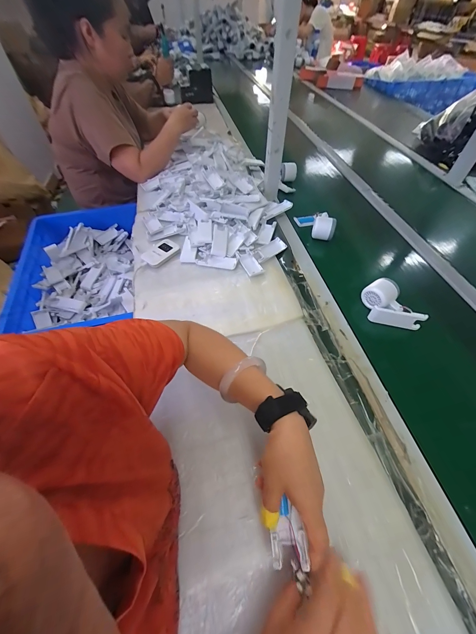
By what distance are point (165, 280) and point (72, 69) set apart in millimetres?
819

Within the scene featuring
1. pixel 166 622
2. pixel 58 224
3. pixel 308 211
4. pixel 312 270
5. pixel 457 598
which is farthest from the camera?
pixel 58 224

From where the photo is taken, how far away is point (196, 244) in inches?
26.23

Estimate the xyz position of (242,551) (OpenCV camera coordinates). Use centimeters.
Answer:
(0.5, 29.6, 32.2)

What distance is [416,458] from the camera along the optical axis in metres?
0.393

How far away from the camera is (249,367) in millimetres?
327

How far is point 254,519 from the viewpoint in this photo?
33.8 cm

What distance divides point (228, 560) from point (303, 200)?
84.8 centimetres

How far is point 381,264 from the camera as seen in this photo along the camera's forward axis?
30.74 inches

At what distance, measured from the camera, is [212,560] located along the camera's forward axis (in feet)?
1.049

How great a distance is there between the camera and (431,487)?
0.371 metres

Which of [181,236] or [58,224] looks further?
[58,224]

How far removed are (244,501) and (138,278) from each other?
502 millimetres

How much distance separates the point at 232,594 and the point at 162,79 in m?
2.200

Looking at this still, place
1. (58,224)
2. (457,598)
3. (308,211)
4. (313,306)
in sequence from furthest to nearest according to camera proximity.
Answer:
(58,224) > (308,211) > (313,306) > (457,598)

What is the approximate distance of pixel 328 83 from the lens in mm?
1733

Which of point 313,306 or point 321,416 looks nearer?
point 321,416

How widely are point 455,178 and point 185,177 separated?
96.1cm

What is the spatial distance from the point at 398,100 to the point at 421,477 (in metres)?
2.248

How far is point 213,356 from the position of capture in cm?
35.5

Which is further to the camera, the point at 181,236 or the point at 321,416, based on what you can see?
the point at 181,236

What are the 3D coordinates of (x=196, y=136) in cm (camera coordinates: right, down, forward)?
(-17.3, -75.7, 106.8)

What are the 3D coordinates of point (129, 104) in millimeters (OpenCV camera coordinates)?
(-406, -795, 953)
